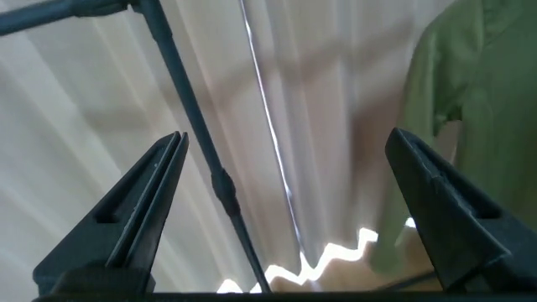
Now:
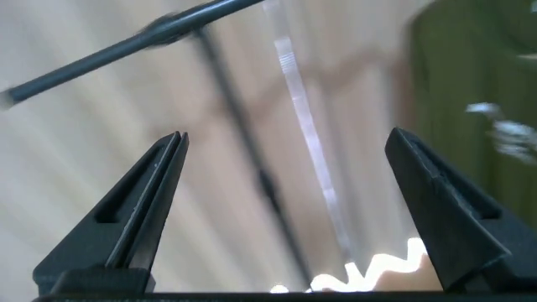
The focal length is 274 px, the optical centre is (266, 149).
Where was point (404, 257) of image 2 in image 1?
[355, 247]
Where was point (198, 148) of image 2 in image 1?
[146, 137]
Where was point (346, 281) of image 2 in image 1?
[297, 272]
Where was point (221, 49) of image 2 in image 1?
[176, 26]
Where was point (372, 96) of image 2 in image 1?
[335, 92]
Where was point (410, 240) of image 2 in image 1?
[361, 230]
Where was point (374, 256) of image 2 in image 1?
[326, 246]
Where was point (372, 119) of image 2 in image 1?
[333, 115]
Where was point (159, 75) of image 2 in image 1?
[100, 50]
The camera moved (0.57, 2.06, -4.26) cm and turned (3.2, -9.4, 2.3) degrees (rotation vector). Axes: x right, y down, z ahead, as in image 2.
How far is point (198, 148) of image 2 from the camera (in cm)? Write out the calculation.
In image 1: (146, 137)
Lens distortion: small
With the camera's turn undone = (146, 137) rotated by (-3.2, 9.4, -2.3) degrees = (196, 156)
Disparity in y = 156 - 148 = 8 px, too small to triangulate
Depth ≈ 72.5 cm
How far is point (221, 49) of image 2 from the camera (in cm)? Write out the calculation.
In image 1: (176, 26)
Lens distortion: small
With the camera's turn undone = (176, 26) rotated by (-3.2, 9.4, -2.3) degrees = (221, 51)
Disparity in y = 51 - 49 = 2 px, too small to triangulate
Depth ≈ 62.2 cm
